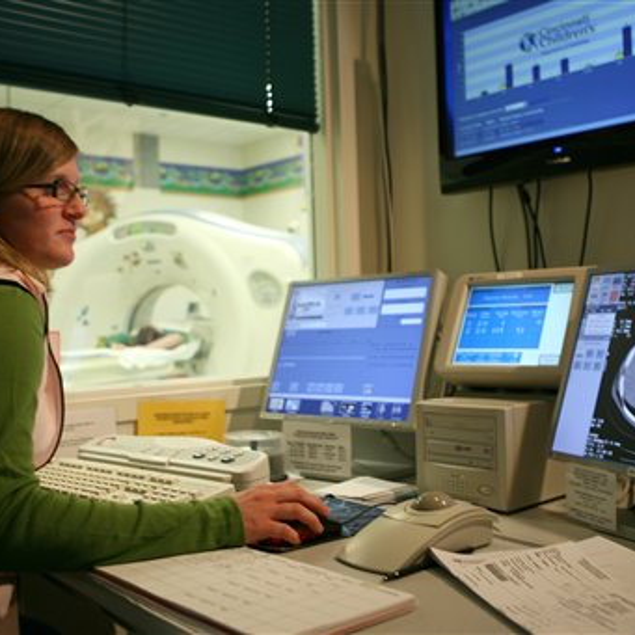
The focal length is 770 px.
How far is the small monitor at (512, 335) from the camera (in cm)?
149.4
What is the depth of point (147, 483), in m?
1.268
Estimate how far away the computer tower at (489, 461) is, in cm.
135.6
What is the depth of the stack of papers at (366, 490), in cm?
143.5
